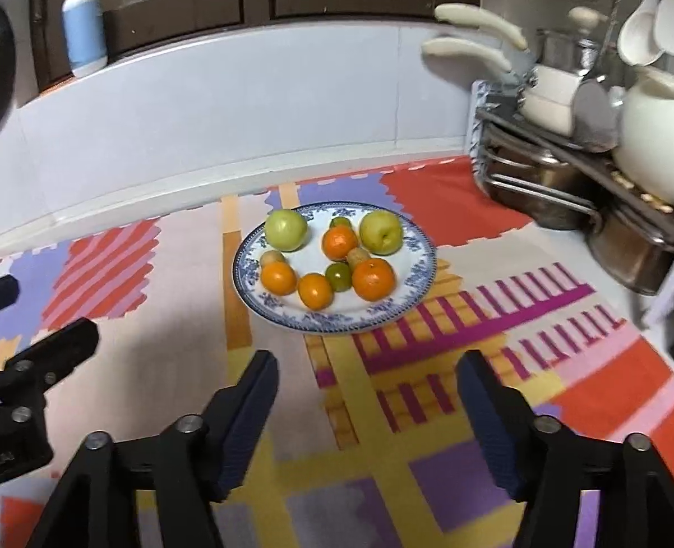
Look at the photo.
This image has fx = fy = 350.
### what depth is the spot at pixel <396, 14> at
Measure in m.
approx. 0.434m

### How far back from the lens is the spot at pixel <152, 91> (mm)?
approx. 373mm

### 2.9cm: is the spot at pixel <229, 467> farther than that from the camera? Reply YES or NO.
YES

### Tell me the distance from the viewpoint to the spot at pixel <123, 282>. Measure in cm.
approx. 37.5cm

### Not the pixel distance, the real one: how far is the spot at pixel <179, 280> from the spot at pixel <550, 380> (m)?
approx. 0.398m

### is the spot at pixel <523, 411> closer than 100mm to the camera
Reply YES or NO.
YES

